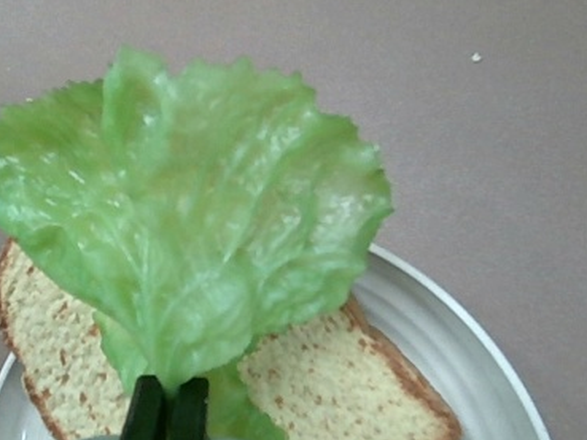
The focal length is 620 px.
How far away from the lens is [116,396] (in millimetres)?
195

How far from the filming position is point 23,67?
0.277m

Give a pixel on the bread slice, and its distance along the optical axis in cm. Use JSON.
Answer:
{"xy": [339, 389], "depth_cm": 19.7}

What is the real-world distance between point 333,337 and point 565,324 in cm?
8.1

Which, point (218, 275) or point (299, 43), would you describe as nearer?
point (218, 275)

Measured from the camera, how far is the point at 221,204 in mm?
149

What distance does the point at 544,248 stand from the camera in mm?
224

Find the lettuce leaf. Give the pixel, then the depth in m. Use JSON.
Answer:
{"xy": [182, 216], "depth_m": 0.147}

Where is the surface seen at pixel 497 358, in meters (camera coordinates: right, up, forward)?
(0.060, -0.041, 0.192)

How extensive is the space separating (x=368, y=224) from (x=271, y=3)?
13.8 cm

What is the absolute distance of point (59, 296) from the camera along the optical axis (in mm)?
199

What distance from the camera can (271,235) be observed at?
15.5cm

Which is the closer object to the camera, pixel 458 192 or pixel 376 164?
pixel 376 164

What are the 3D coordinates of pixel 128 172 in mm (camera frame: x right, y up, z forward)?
(-40, 11, 144)

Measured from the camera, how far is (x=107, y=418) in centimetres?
19.6

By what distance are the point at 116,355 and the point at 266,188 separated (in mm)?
61

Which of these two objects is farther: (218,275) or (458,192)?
(458,192)

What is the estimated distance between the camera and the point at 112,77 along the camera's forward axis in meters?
0.142

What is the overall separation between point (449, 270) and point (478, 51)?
8.5 cm
